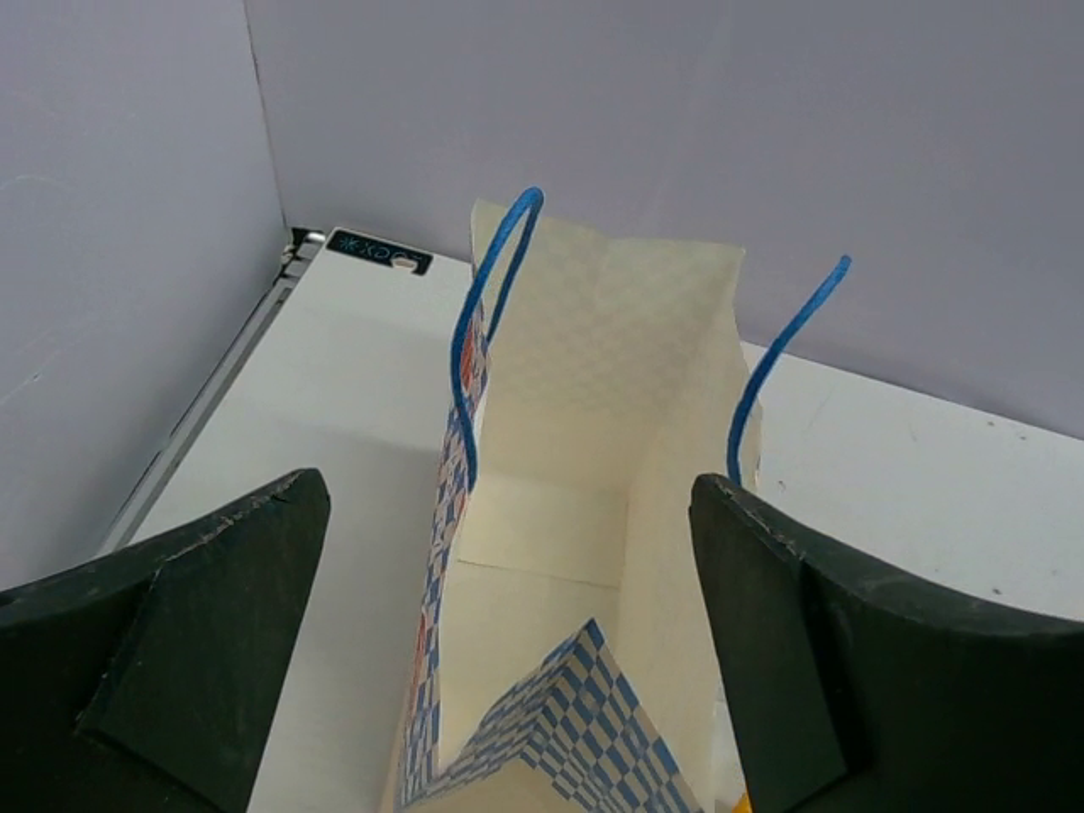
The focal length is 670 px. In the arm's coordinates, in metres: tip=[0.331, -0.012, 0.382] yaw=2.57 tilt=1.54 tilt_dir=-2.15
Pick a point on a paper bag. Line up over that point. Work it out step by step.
Paper bag: at (559, 524)
Going straight down, the gripper lands at: (421, 770)
Offset right in the picture ≈ 0.096 m
Offset up in the picture ≈ 0.189 m
Picture right, in the arm's axes = (cos(yaw), sin(yaw)) = (cos(2.57), sin(2.57)) = (-0.841, 0.541)
Picture up, in the arm's axes = (-sin(yaw), cos(yaw)) = (-0.541, -0.841)
Move = offset right * picture right + offset up * picture up = 0.096 * (-0.841, 0.541) + 0.189 * (-0.541, -0.841) = (-0.183, -0.107) m
Goal = tip + move = (0.331, -0.012) + (-0.183, -0.107) = (0.148, -0.119) m
Length of the move = sqrt((-0.183)^2 + (-0.107)^2) = 0.212 m
Lined up before moving (within 0.02 m)? 0.212 >= 0.02, so no
